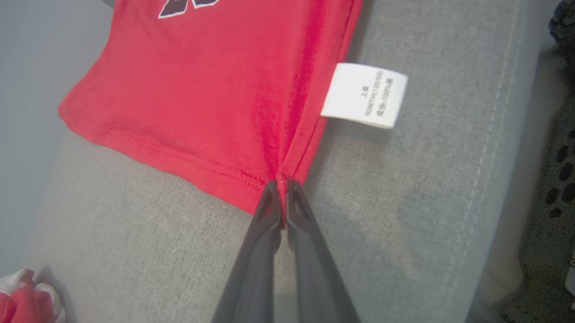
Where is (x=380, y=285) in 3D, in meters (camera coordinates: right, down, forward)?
(0.043, 0.059, 0.100)

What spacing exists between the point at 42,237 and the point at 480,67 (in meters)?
0.43

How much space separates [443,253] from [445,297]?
0.02m

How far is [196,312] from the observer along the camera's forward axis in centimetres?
12.6

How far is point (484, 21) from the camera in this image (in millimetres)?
106

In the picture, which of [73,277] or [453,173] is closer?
[453,173]

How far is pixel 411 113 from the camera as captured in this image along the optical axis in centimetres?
11.0

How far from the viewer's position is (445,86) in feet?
0.35

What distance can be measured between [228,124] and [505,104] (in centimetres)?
15.0

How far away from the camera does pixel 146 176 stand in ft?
0.56

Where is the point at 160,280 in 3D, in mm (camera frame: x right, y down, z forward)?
(-82, 81, 142)

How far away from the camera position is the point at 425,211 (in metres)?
0.10

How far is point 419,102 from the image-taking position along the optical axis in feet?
0.36

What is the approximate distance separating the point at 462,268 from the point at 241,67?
16.6cm

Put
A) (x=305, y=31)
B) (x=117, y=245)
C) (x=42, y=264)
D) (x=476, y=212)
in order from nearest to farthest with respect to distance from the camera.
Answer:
(x=476, y=212)
(x=305, y=31)
(x=117, y=245)
(x=42, y=264)

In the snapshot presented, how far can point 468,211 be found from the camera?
0.305 feet

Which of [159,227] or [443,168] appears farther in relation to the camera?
[159,227]
